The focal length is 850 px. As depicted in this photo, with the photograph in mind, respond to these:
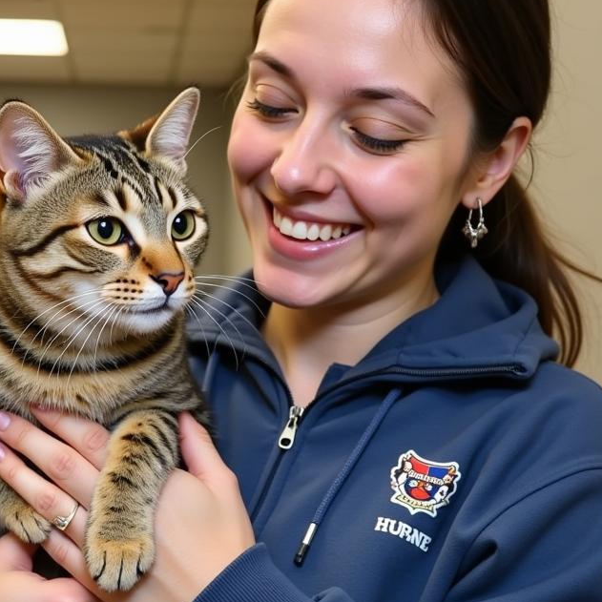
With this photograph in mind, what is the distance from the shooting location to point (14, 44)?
6.39 meters

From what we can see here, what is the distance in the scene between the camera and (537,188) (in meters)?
2.22

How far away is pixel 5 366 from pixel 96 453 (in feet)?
0.59

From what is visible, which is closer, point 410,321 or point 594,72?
point 410,321

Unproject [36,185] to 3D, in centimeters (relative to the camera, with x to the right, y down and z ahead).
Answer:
(-37, -16, 116)

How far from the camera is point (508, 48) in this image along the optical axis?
3.49 ft

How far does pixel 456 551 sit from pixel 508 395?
0.22m

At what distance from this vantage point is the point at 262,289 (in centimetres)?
104

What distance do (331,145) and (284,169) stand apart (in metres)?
0.06

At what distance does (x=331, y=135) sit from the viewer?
0.99 m

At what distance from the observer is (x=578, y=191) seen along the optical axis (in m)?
2.04

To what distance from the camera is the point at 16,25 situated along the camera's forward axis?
19.3 ft

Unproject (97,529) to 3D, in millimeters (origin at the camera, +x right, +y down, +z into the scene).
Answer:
(-226, 255, 920)

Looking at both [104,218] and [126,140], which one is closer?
[104,218]

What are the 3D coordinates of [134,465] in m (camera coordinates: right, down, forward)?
(-0.20, 0.19, 0.99)

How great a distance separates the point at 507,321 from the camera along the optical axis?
3.46 ft

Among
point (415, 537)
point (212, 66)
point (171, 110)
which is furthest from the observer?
point (212, 66)

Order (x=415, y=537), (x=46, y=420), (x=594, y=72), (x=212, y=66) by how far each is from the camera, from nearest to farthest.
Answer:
(x=415, y=537) < (x=46, y=420) < (x=594, y=72) < (x=212, y=66)

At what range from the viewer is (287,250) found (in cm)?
103

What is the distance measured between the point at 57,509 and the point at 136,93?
7.39 metres

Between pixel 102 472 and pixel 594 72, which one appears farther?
pixel 594 72

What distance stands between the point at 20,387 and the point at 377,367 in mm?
467

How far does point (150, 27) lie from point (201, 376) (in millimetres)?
5251
